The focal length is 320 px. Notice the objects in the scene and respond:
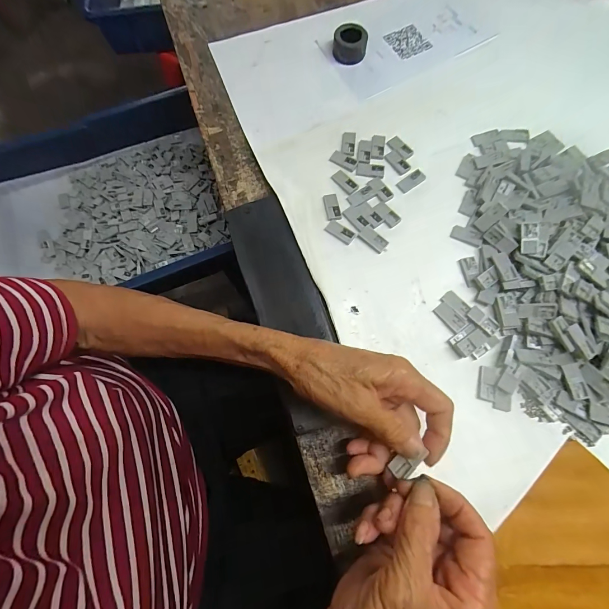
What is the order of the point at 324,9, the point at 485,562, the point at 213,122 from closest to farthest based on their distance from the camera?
the point at 485,562 < the point at 213,122 < the point at 324,9

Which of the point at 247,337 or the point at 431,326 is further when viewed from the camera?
the point at 431,326

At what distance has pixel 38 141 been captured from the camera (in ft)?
1.690

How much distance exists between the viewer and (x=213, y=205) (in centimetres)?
49.5

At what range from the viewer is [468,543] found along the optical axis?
0.582 feet

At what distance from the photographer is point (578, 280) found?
267mm

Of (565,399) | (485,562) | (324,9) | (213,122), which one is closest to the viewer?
(485,562)

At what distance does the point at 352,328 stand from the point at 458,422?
0.372ft

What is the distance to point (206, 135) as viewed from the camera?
344 millimetres

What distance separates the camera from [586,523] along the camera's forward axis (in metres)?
0.238

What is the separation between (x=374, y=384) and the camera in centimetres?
20.0

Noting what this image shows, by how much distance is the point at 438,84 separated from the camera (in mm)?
372

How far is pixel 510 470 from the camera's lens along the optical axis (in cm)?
24.8

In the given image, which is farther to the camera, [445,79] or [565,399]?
[445,79]

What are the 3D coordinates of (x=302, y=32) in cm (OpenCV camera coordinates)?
(-0.2, -34.1, 39.7)

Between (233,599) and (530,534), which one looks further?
(233,599)

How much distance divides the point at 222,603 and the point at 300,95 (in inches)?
21.58

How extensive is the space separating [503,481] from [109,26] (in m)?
0.892

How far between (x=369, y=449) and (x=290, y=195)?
0.239 m

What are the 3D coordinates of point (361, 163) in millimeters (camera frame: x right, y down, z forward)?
(59, -146, 328)

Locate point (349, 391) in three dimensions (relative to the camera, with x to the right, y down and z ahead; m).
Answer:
(0.028, 0.054, 0.196)

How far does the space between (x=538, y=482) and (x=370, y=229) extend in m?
0.251

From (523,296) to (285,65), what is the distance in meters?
0.381
